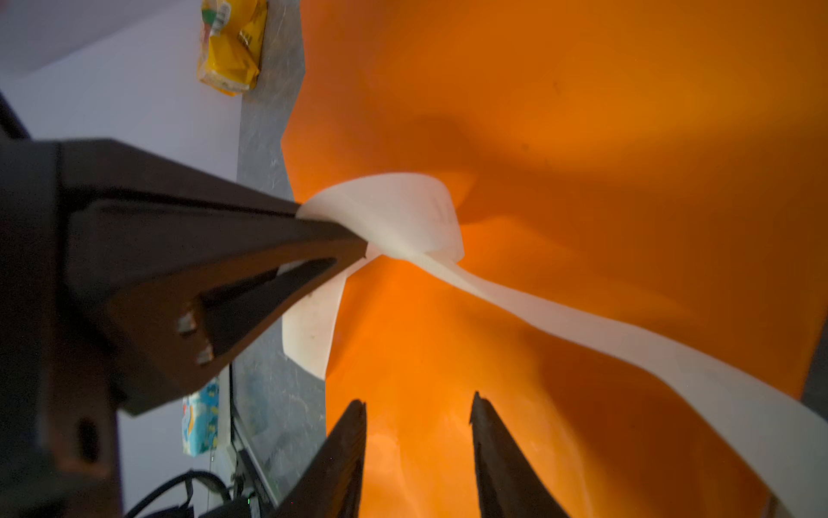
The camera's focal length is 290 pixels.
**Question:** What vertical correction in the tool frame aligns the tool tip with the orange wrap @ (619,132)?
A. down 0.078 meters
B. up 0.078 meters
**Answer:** B. up 0.078 meters

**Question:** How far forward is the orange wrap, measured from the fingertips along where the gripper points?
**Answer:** 0.025 meters

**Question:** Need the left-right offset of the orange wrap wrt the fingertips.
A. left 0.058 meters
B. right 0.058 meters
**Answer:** B. right 0.058 meters

